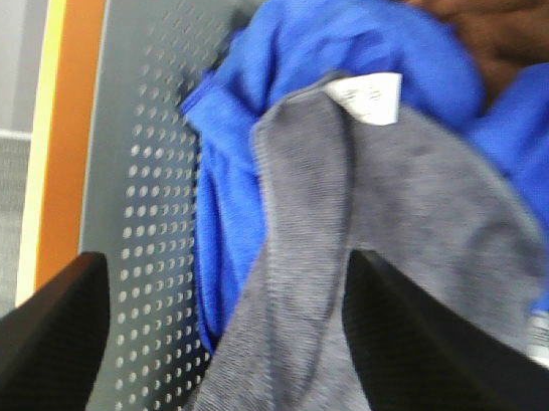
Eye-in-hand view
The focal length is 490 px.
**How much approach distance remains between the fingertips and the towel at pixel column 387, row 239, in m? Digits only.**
0.107

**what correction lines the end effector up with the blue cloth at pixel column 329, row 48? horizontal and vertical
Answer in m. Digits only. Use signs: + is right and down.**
[+0.059, -0.032]

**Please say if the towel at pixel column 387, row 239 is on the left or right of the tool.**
right

